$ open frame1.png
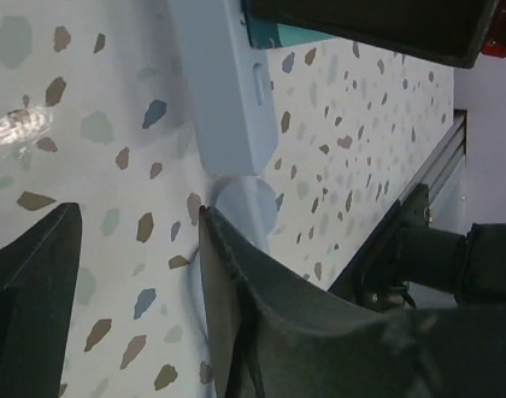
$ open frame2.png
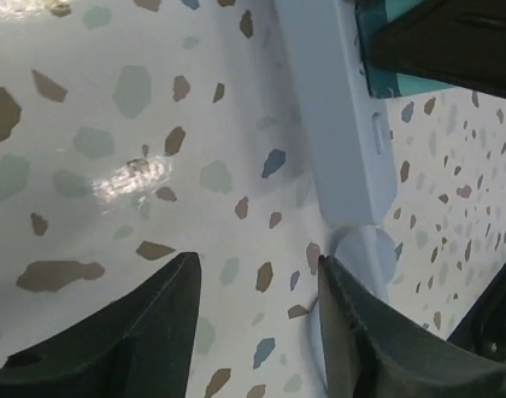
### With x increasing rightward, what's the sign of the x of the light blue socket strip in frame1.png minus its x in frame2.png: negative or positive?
negative

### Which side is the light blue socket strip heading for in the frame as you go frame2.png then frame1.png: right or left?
left

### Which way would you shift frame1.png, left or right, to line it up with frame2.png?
right

